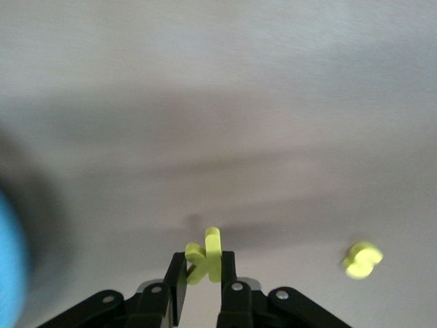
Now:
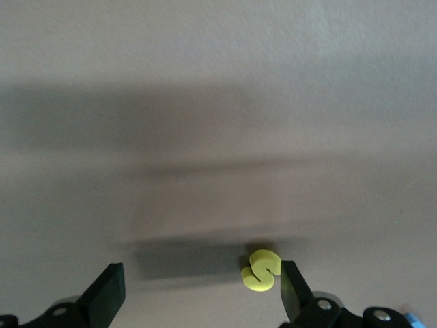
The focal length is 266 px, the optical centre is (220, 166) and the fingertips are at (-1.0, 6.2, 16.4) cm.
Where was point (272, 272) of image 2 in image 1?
[370, 261]
